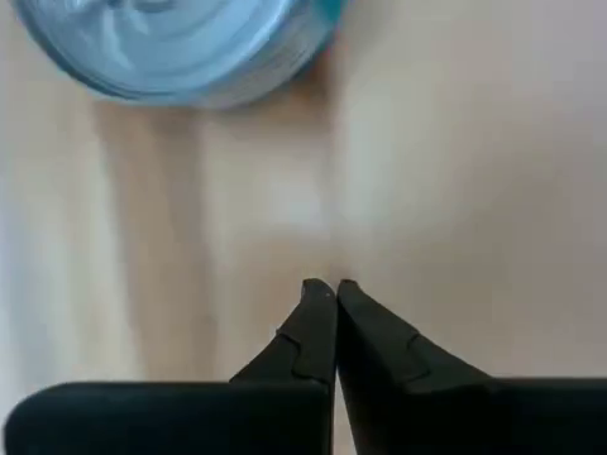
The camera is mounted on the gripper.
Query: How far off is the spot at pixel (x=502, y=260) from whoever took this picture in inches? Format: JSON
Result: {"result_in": 4.2}
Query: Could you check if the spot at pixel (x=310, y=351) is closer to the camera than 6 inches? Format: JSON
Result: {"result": true}
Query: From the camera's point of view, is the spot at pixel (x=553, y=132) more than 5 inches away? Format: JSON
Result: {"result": false}
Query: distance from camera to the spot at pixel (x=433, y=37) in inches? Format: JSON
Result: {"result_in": 4.2}
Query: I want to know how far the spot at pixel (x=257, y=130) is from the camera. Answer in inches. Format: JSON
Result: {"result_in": 4.7}
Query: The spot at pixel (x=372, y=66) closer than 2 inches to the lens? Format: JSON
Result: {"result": false}
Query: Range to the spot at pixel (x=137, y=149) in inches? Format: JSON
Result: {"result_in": 5.1}
